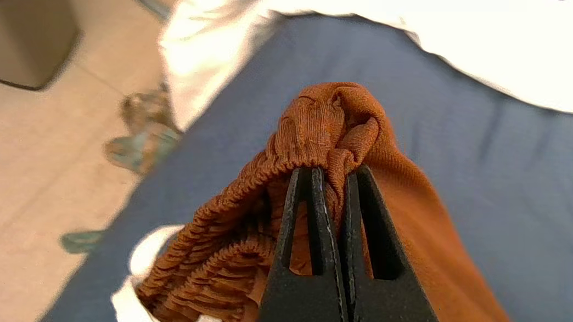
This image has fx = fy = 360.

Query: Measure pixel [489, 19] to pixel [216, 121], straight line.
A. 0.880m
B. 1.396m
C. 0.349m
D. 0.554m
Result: C. 0.349m
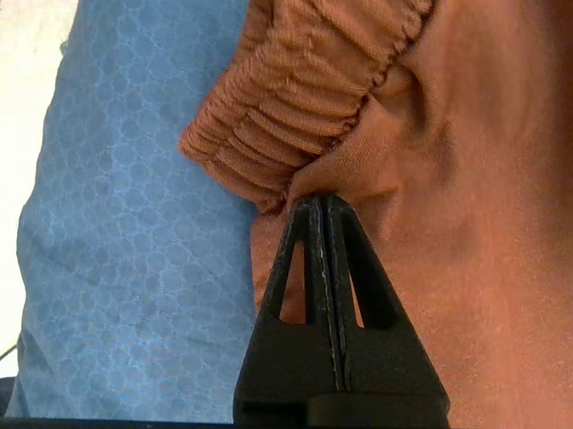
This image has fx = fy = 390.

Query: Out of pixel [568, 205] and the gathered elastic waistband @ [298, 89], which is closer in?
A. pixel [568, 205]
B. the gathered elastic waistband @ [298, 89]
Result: B. the gathered elastic waistband @ [298, 89]
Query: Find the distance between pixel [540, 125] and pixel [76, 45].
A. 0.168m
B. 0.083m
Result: A. 0.168m
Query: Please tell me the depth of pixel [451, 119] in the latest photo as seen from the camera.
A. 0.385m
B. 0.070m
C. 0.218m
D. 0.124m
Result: D. 0.124m
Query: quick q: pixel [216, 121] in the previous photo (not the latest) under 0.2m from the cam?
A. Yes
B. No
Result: B. No
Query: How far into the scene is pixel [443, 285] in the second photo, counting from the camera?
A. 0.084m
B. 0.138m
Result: B. 0.138m
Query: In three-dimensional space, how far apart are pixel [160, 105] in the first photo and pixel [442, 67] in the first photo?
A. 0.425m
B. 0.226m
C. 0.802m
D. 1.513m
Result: C. 0.802m
